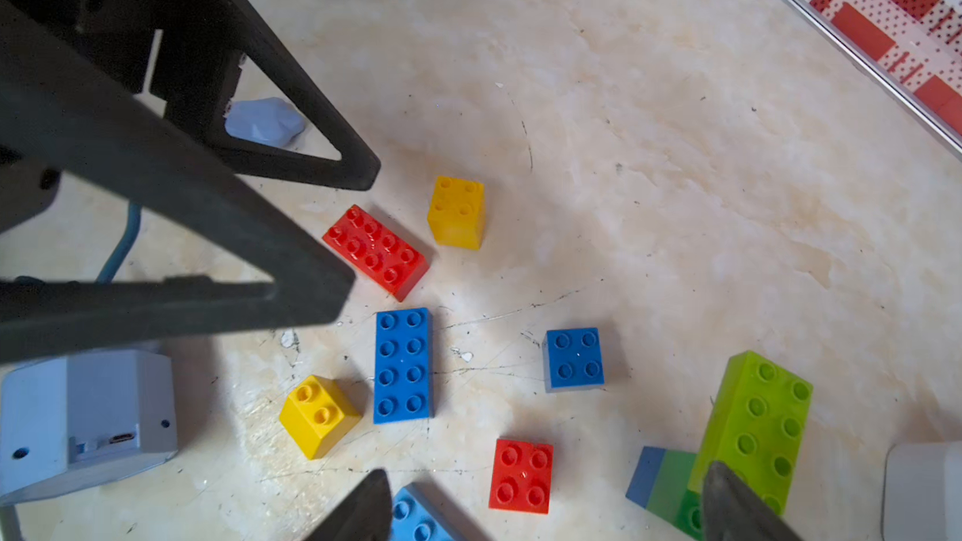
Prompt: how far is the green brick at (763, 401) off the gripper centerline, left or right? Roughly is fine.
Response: 10cm to the right

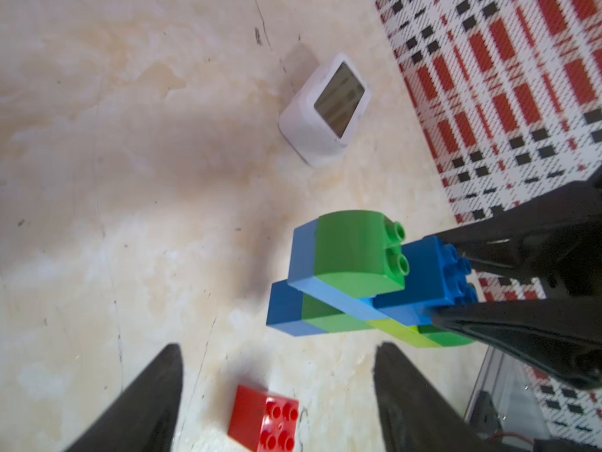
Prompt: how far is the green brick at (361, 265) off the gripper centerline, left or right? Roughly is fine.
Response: 4cm to the right

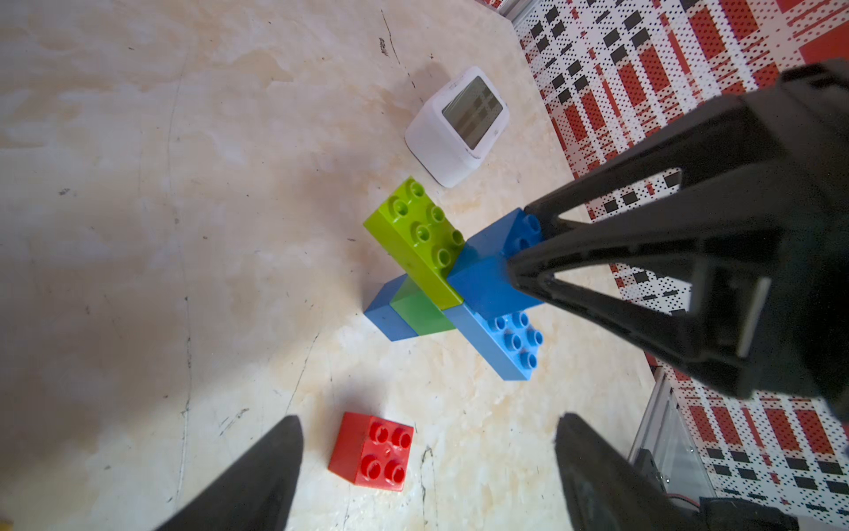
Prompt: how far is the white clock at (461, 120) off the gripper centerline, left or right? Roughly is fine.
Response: 3cm to the right

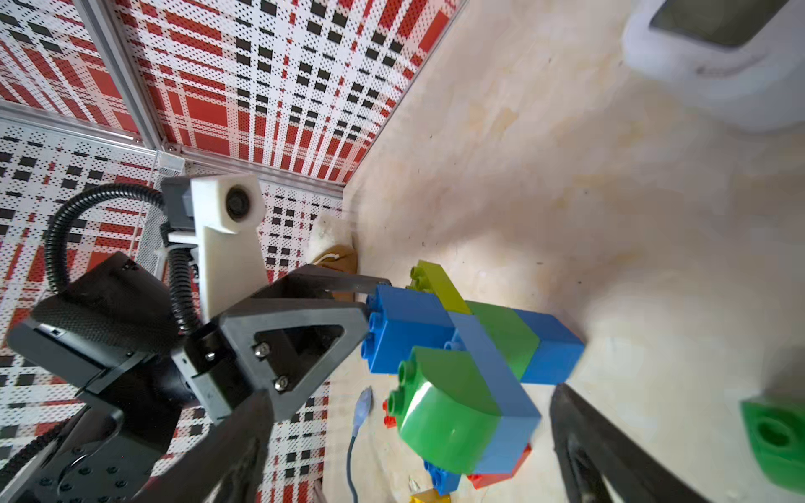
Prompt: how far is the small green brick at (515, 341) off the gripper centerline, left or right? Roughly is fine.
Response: 6cm to the right

